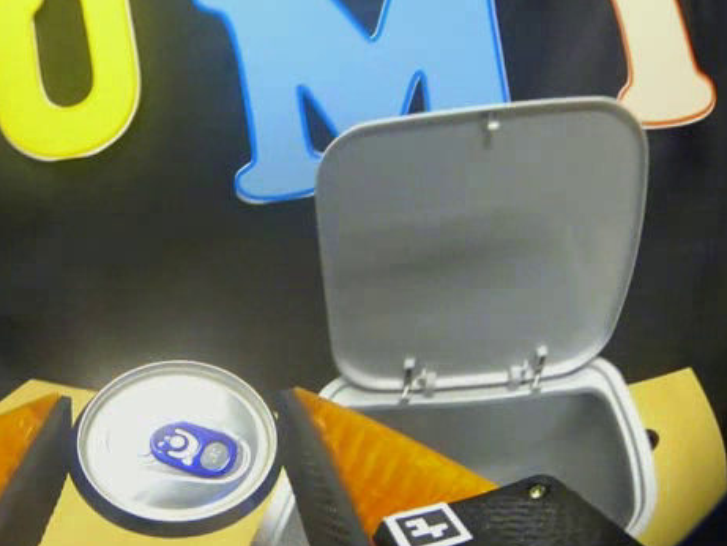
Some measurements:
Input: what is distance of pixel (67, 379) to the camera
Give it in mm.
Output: Looks like 665 millimeters.
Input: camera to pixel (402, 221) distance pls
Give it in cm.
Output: About 26.5 centimeters.
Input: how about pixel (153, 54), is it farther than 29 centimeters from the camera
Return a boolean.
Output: True
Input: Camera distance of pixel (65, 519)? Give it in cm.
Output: Somewhere near 43.5 centimeters.
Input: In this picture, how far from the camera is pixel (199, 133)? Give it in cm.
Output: 51.1 centimeters, roughly.
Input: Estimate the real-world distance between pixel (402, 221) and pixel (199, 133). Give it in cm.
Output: Around 34.6 centimeters, point to point.
